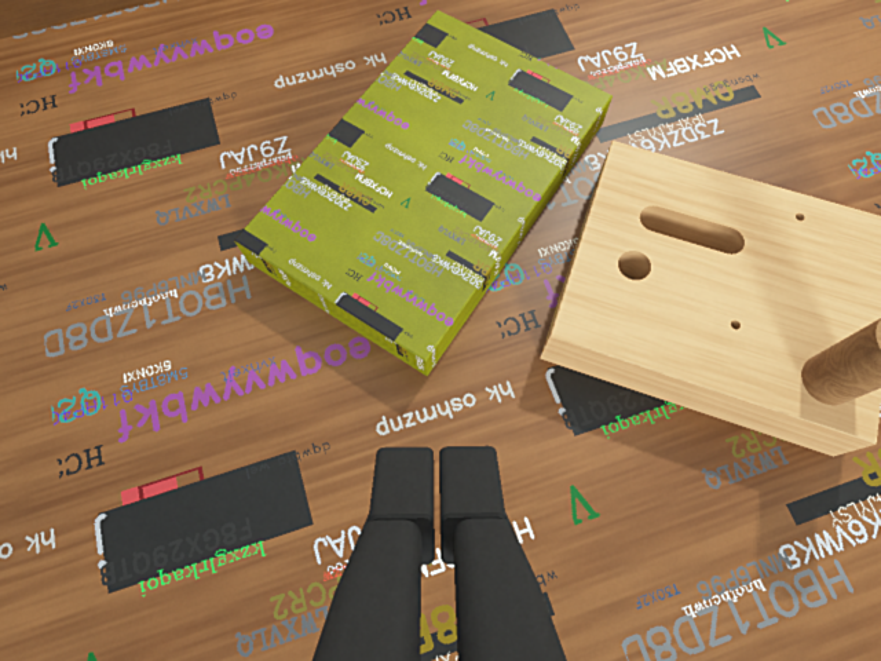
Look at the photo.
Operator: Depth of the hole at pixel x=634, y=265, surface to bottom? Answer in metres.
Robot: About 0.023m
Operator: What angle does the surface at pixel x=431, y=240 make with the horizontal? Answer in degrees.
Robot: About 0°
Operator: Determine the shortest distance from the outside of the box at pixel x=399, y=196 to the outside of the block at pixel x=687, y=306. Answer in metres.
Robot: About 0.015m
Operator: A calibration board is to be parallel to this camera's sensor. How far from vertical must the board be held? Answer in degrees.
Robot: About 69°
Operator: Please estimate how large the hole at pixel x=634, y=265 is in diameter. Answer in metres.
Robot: About 0.016m
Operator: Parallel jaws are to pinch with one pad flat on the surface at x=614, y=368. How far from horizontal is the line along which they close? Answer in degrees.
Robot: About 0°
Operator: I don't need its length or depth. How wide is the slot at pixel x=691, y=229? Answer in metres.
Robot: About 0.015m
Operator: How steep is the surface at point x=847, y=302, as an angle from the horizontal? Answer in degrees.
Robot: About 0°
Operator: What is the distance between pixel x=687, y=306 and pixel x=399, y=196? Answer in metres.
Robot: About 0.153m
